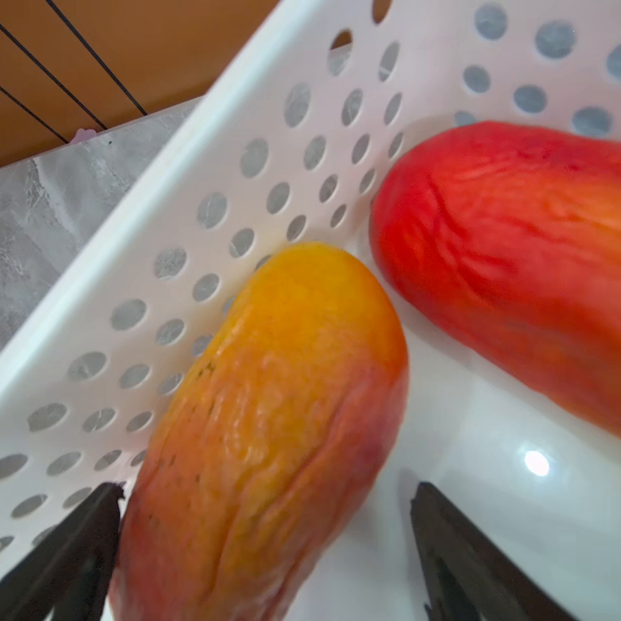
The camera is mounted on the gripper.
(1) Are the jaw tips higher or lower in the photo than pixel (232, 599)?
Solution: higher
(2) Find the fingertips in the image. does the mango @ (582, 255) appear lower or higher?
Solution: higher
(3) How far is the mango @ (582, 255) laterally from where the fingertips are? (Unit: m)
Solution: 0.063 m to the right
